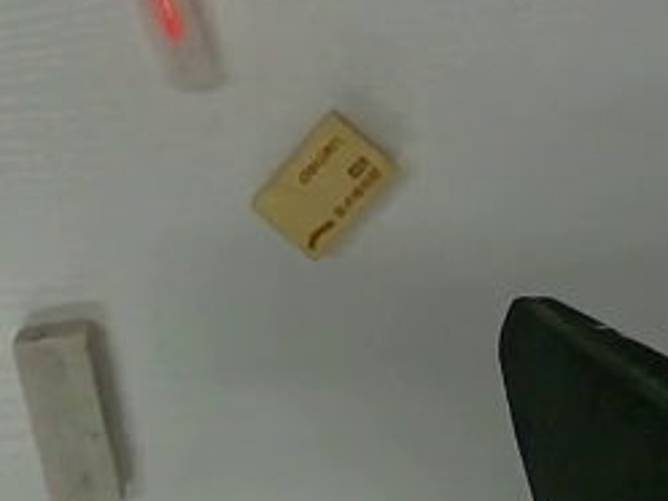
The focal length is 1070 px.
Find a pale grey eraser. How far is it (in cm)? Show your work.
Position in the image: (57, 351)
Opposite edges: (31, 423), (102, 412)
Apparent size = sqrt((102 - 31)^2 + (423 - 412)^2) = 72 px
Actual size ≈ 2.0 cm
Distance from the camera = focal length * actual size / apparent size = 1070 * 2.0 / 72 = 29.7 cm
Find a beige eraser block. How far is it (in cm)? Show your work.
Position in the image: (338, 173)
Opposite edges: (283, 235), (367, 140)
Apparent size = sqrt((367 - 283)^2 + (235 - 140)^2) = 127 px
Actual size ≈ 3.2 cm
Distance from the camera = focal length * actual size / apparent size = 1070 * 3.2 / 127 = 27.0 cm
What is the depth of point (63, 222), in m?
0.285
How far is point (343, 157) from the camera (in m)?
0.264
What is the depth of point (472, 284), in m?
0.282
